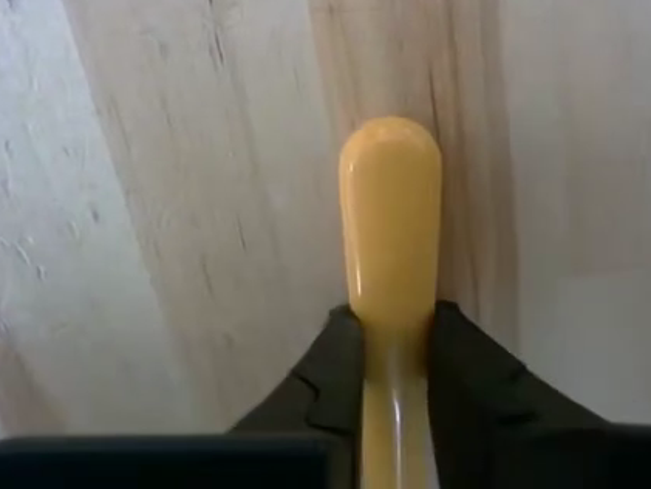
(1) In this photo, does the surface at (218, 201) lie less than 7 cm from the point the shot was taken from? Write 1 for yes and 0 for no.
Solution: 0
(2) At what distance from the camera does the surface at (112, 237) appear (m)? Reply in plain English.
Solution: The range from the camera to the surface at (112, 237) is 0.095 m.
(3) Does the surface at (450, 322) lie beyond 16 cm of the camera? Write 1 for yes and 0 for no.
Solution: 0
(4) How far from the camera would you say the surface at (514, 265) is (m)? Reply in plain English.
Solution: The surface at (514, 265) has a depth from the camera of 0.093 m.
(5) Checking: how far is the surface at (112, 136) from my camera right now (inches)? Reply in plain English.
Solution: The camera sees the surface at (112, 136) at a depth of 3.5 in.
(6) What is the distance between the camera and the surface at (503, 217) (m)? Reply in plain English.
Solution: The camera is separated from the surface at (503, 217) by 0.090 m.
